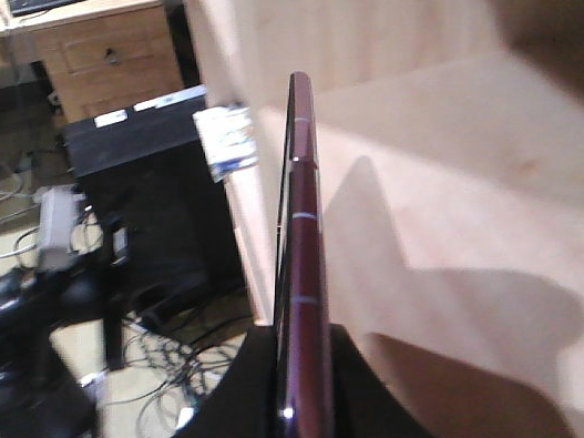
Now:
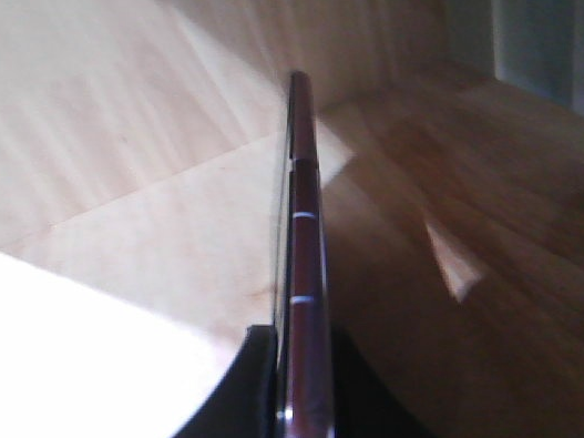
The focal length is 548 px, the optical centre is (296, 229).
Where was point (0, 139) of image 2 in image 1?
[299, 17]
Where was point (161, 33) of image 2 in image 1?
out of view
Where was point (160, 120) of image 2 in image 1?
[411, 26]
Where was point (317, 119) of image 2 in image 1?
[511, 48]
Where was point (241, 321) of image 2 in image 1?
[511, 179]
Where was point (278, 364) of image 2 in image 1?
on the gripper
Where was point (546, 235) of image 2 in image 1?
out of view
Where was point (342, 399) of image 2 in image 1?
on the gripper
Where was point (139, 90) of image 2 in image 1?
out of view
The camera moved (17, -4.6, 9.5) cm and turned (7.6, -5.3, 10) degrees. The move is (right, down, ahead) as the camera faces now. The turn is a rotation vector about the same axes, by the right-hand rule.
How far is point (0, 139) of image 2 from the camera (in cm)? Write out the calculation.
Same point in image 1: (299, 17)
Lens distortion: small
With the camera's turn undone = (299, 17) rotated by (-7.6, 5.3, -10) degrees = (319, 95)
Disparity in x = 319 − 0 = 319 px
Pixels from centre = 319 − 296 = 23 px
Depth = (focal length × move right − pixels from centre × move ahead) / disparity = (548 × 17 − 23 × 9.5) / 319 = (9316 − 218.5) / 319 = 9097.5 / 319 = 28.5 cm
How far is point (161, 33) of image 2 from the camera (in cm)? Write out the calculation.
Same point in image 1: out of view, so can't triangulate
Estimated depth ≈ 28.3 cm
